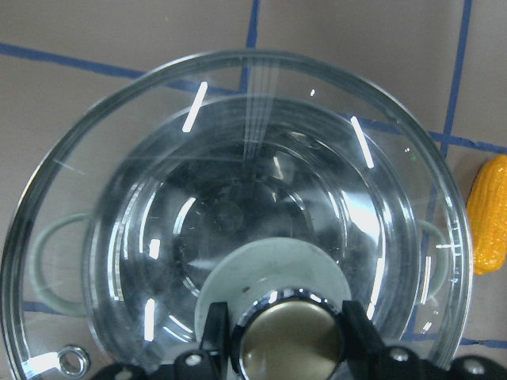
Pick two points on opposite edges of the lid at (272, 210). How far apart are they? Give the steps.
True span ≈ 25.3 cm
Opposite edges: (13, 220), (463, 203)
Apparent span = √((463 - 13)² + (220 - 203)²) = 450 px
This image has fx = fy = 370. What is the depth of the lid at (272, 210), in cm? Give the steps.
Depth = focal length · true span / apparent span = 370 · 25.3 / 450 = 20.8 cm
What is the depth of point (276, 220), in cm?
29.6
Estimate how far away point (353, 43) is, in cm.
39.0
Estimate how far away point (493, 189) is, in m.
0.41
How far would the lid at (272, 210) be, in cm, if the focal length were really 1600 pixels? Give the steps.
Depth = focal length · true span / apparent span = 1600 · 25.3 / 450 = 90.0 cm
